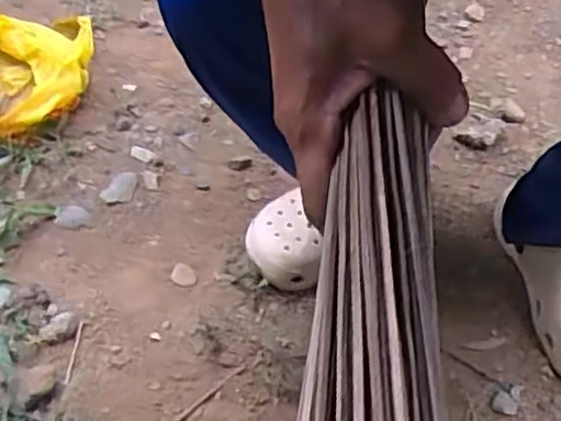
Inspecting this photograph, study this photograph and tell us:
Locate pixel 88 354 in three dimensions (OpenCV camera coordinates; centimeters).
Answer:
(-17.5, 13.1, 61.8)

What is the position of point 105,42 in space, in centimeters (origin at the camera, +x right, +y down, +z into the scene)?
(-24.3, -23.2, 95.5)

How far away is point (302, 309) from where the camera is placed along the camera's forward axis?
684 millimetres

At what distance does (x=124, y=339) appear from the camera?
63.6cm

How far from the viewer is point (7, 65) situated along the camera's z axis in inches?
33.83

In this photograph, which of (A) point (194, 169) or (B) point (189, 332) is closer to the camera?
(B) point (189, 332)

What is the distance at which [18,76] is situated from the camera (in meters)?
0.860

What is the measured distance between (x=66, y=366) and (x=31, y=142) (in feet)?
0.988

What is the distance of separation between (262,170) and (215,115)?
0.383 ft

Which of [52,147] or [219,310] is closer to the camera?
[219,310]

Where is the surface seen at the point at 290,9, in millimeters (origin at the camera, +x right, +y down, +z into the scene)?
(4, -85, 294)

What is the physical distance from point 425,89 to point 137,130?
59.7cm

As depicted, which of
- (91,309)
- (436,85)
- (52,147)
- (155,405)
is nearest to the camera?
(436,85)

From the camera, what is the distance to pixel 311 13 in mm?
285

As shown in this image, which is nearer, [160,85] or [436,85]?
[436,85]

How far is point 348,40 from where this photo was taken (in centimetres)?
28.5

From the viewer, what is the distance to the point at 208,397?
60.6 cm

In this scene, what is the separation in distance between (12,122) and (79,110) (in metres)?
0.094

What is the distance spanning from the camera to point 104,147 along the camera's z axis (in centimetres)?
80.8

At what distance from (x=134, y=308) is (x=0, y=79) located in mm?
370

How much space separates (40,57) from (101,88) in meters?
0.083

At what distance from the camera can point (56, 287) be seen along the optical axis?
0.665 m

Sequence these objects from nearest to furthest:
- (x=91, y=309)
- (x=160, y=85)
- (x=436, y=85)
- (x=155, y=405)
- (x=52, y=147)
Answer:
(x=436, y=85), (x=155, y=405), (x=91, y=309), (x=52, y=147), (x=160, y=85)
